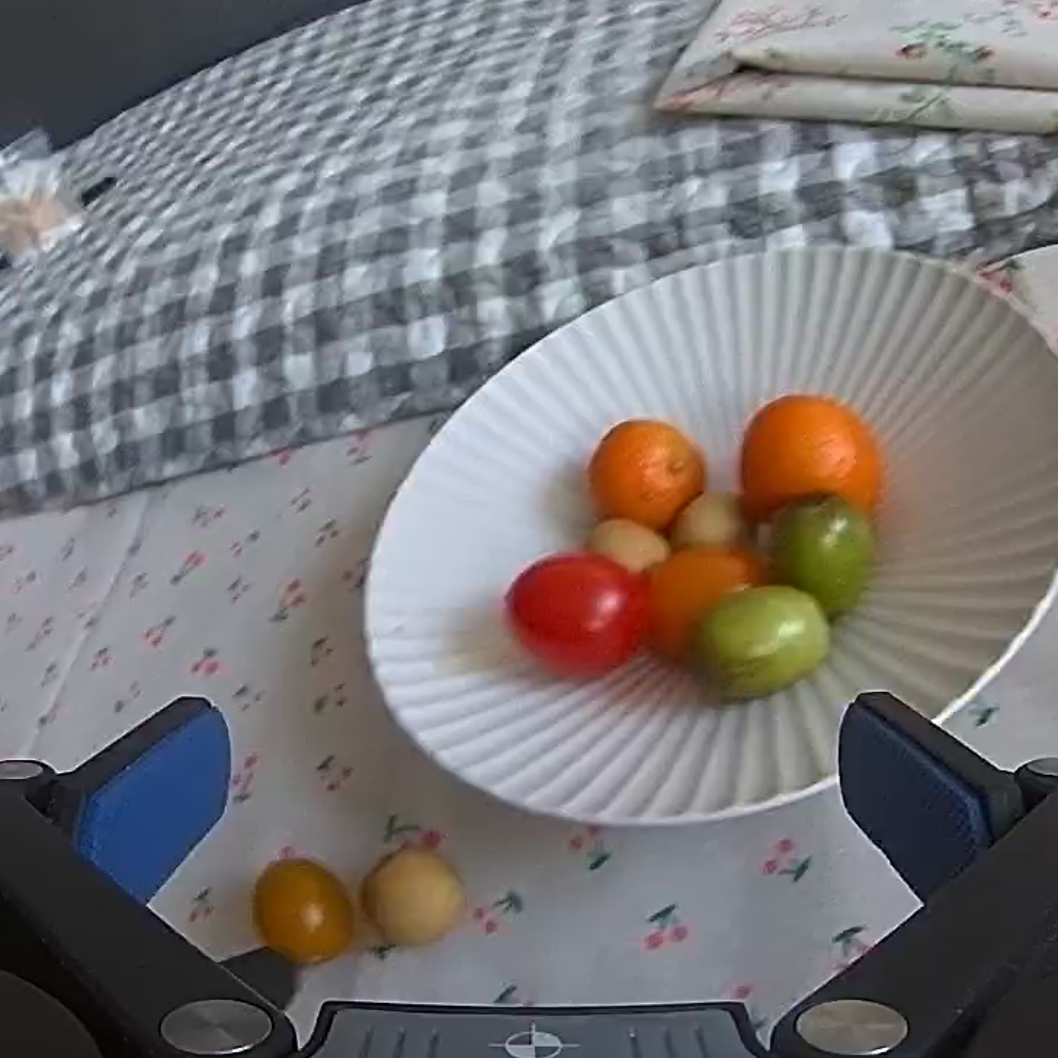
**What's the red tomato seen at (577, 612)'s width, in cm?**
Just about 3.9 cm.

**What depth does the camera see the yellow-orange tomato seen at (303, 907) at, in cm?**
27.7 cm.

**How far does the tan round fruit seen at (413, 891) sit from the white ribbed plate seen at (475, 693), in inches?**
2.3 in

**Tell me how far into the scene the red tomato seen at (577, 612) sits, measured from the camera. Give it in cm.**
It's about 28.6 cm away.

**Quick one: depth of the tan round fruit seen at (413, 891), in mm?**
Depth: 268 mm.

